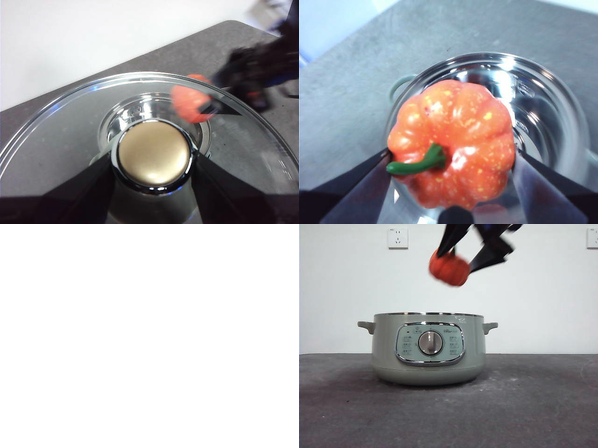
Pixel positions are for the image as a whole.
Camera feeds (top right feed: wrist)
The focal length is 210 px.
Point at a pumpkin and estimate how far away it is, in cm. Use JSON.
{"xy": [462, 126], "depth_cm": 11.9}
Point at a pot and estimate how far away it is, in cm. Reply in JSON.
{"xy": [546, 112], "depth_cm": 27.5}
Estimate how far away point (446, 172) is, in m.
0.123
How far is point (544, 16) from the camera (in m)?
0.557
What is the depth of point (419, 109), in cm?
12.7
